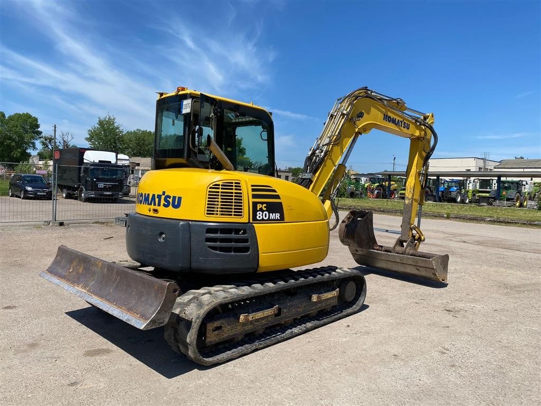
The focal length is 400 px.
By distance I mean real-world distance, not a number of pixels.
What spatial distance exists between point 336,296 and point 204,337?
82.3 inches

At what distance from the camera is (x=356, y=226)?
7875 mm

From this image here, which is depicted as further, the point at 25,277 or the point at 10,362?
the point at 25,277

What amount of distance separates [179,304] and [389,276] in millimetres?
5349

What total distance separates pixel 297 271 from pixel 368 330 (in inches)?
44.9

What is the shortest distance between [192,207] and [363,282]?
9.83 feet

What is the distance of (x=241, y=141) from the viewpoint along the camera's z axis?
519 cm

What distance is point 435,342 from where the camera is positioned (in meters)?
4.71

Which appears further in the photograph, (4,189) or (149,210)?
(4,189)

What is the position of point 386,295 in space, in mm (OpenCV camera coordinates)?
(1939, 1541, 6672)

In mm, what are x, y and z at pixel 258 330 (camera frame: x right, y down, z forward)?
(-131, 1405, 4414)

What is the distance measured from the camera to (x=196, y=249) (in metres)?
4.08

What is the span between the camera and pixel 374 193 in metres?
44.2

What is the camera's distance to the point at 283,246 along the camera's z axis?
453 cm

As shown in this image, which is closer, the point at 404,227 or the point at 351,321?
the point at 351,321

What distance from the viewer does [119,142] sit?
55312 millimetres

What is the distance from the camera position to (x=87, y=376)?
3664 millimetres

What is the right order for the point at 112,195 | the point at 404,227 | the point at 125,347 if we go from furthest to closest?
1. the point at 112,195
2. the point at 404,227
3. the point at 125,347

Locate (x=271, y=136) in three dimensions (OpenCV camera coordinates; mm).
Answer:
(11, -926, 5531)

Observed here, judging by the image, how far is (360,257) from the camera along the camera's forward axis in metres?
8.16

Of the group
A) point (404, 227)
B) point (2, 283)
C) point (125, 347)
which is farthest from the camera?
point (404, 227)

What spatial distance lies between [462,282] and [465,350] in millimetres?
3534

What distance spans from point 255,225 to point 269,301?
0.90 meters
